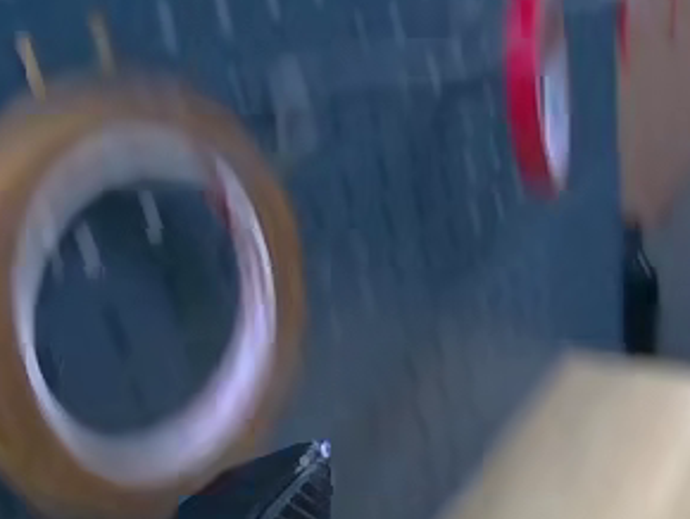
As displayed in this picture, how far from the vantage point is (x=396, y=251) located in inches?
15.24

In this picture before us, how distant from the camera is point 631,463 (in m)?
0.458

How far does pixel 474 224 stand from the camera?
44.6 centimetres

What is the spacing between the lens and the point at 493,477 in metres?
0.465

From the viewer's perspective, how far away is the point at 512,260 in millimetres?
494

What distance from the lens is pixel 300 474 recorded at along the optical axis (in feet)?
0.303

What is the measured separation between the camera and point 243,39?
0.295 m

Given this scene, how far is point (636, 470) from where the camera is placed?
45.3 centimetres

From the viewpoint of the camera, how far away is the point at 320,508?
3.80 inches
